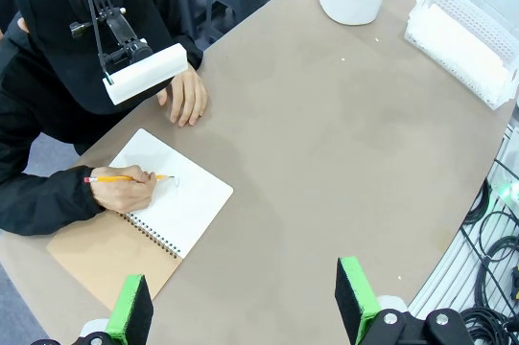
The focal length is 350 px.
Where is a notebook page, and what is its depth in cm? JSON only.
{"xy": [186, 203], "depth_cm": 56.8}
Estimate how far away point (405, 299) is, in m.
0.475
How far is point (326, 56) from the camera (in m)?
0.649
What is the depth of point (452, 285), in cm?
59.2
